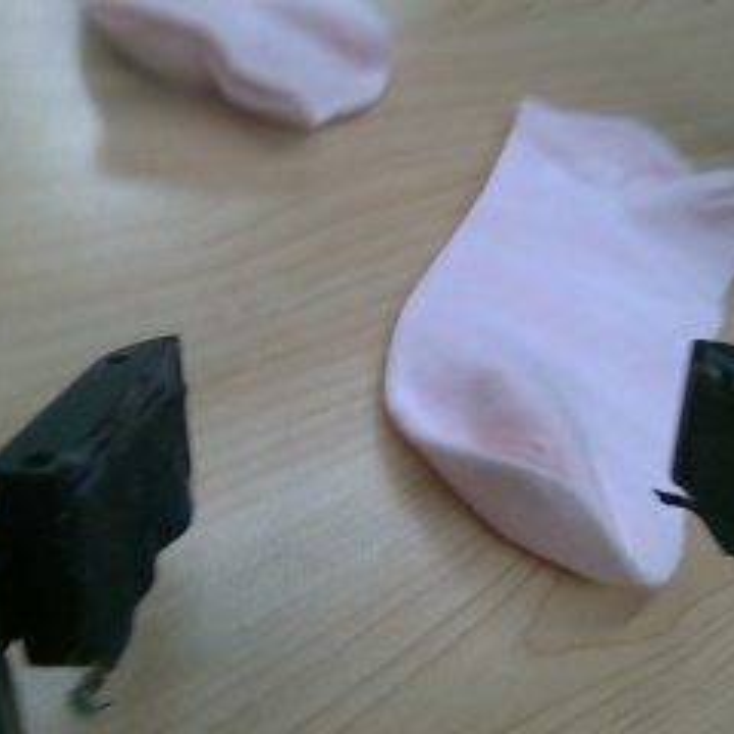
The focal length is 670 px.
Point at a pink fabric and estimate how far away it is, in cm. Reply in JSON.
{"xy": [292, 56], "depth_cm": 20.2}
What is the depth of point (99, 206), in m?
0.169
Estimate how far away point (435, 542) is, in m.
0.137
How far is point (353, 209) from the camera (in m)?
0.191
